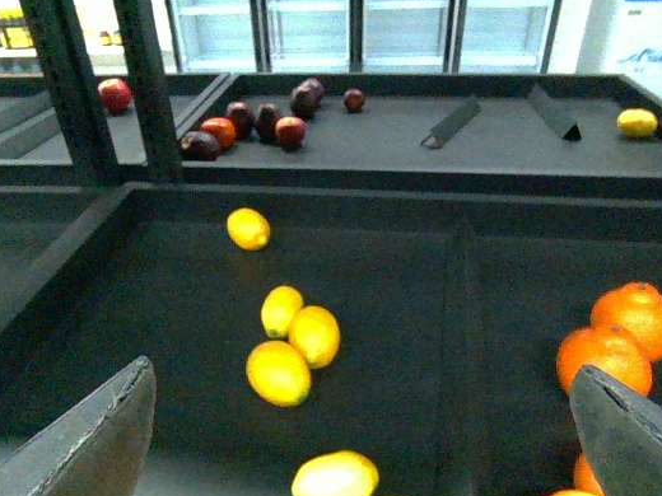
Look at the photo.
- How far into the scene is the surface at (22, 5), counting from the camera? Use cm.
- Around 81.2 cm
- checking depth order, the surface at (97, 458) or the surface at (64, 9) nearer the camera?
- The surface at (97, 458)
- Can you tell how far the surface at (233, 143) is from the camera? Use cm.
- Around 130.7 cm
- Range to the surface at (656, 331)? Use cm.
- Around 58.7 cm
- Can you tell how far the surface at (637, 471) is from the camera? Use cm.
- Around 8.2 cm
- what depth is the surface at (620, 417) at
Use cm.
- Around 8.5 cm
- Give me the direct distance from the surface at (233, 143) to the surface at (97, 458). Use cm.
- Around 128.7 cm
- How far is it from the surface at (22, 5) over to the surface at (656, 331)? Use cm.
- Around 102.5 cm
